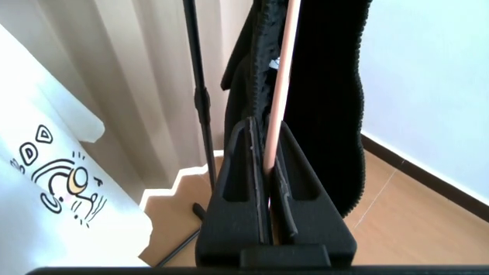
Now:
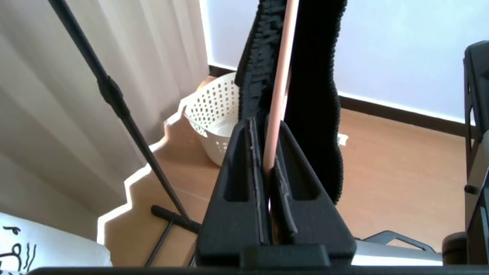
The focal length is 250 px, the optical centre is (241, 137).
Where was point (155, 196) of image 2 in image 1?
[200, 195]
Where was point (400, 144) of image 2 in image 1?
[480, 249]
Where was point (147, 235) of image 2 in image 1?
[182, 227]
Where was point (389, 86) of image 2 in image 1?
[486, 178]
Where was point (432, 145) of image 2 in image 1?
out of view
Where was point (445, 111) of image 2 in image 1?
out of view
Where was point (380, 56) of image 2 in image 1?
[485, 143]
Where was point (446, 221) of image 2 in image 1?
out of view
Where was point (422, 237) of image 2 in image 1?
out of view
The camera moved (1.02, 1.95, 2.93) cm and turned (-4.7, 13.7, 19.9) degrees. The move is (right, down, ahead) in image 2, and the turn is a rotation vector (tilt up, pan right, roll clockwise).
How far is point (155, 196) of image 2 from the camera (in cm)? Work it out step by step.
Match in image 1: (200, 195)
Lens distortion: small
With the camera's turn undone = (200, 195) rotated by (4.7, -13.7, -19.9) degrees = (158, 198)
Disparity in x = 158 - 155 = 3 px, too small to triangulate
Depth ≈ 125.4 cm
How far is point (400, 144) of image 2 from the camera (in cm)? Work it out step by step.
Match in image 1: (480, 249)
Lens distortion: small
With the camera's turn undone = (480, 249) rotated by (4.7, -13.7, -19.9) degrees = (398, 147)
Disparity in y = 147 - 144 = 3 px, too small to triangulate
Depth ≈ 133.9 cm
